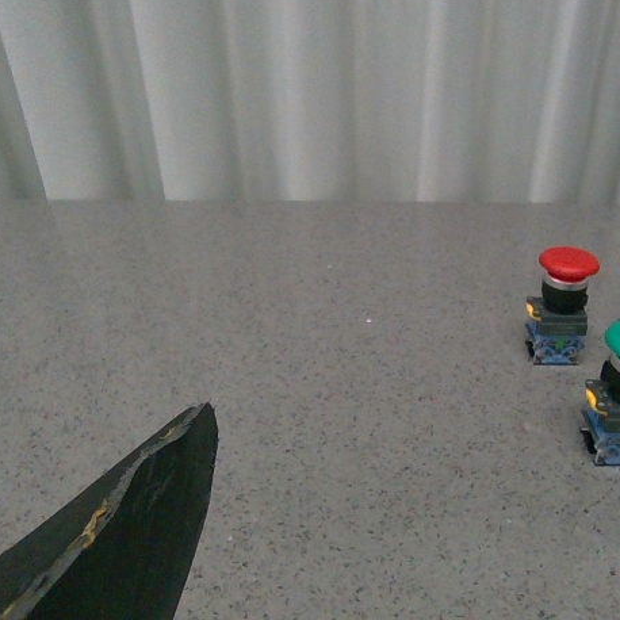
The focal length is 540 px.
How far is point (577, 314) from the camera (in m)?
0.354
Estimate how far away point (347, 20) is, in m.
0.593
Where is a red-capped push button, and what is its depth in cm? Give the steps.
Position in the image: (566, 264)
Opposite edges: (540, 264), (599, 264)
Apparent span = 599 − 540 = 59 px
Physical span ≈ 3.6 cm
Depth = focal length × physical span / apparent span = 540 × 3.6 / 59 = 32.9 cm
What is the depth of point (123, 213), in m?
0.643
